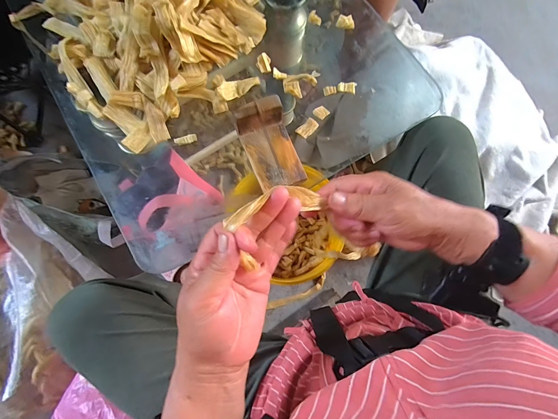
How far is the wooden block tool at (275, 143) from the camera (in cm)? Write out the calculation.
Opposite edges: (253, 100), (283, 185)
Real size parallel to the image plane ≈ 11.4 cm
Apparent size = √((283 − 253)² + (185 − 100)²) = 90 px
Focal length ≈ 290 px
Depth = focal length × real size ÷ apparent size = 290 × 11.4 ÷ 90 = 36.7 cm
